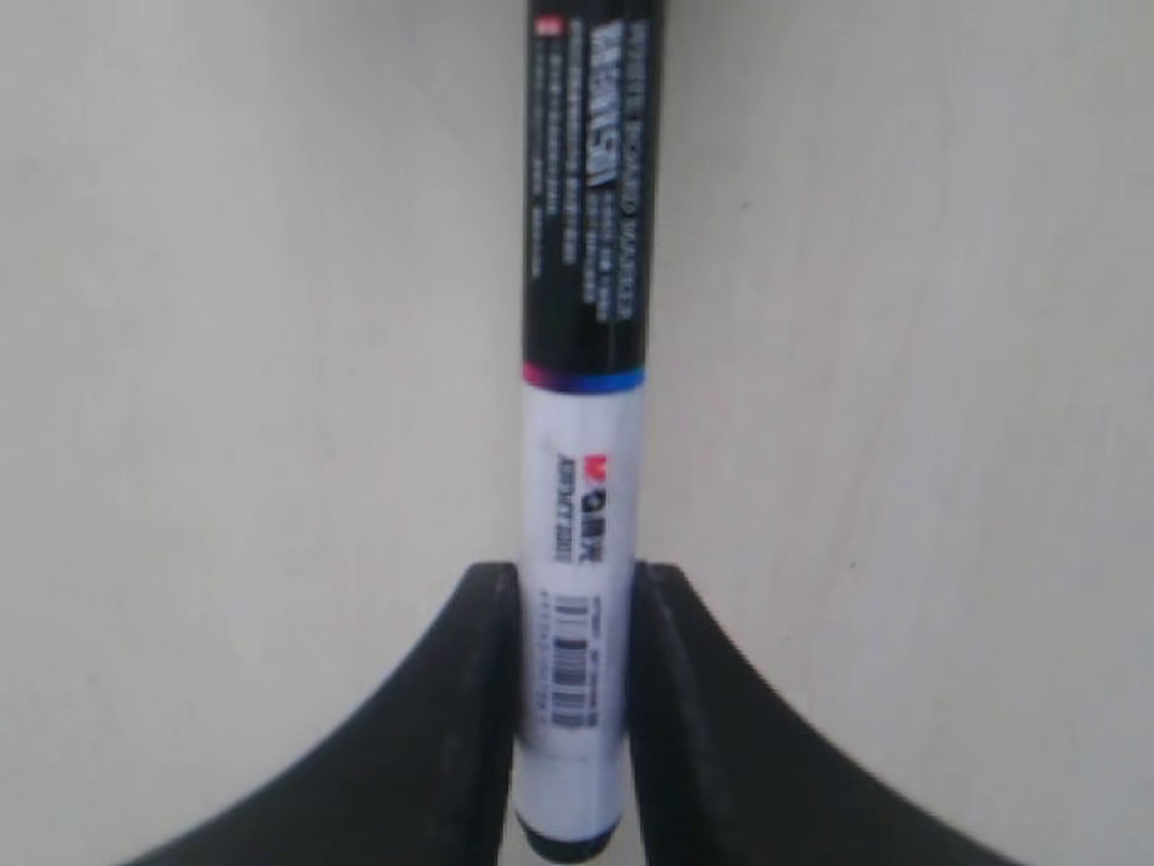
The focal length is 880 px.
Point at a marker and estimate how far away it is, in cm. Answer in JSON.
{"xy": [595, 49], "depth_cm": 8.4}
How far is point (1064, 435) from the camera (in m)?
0.138
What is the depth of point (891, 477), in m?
0.144
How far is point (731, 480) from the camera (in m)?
0.147
